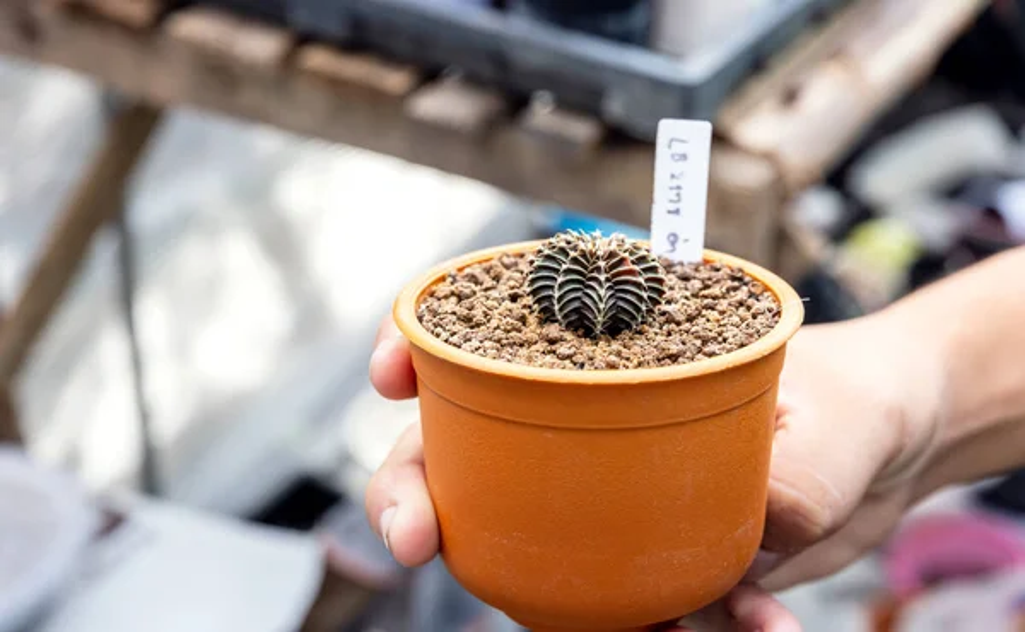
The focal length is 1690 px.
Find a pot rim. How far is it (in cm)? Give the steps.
Location: (595, 376)
Edge pixels: (397, 325), (796, 328)
Size in the image = √((796 − 397)² + (328 − 325)²) = 399 px
True size ≈ 9.6 cm
Depth = focal length × true size ÷ size in the image = 1690 × 9.6 ÷ 399 = 40.7 cm
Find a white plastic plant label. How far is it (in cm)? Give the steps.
Location: (680, 188)
Edge pixels: (677, 260), (684, 120)
Size in the image = √((684 − 677)² + (260 − 120)²) = 140 px
True size ≈ 3.6 cm
Depth = focal length × true size ÷ size in the image = 1690 × 3.6 ÷ 140 = 43.5 cm
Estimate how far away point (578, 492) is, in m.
0.397
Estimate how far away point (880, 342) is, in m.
0.492
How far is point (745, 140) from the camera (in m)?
0.616
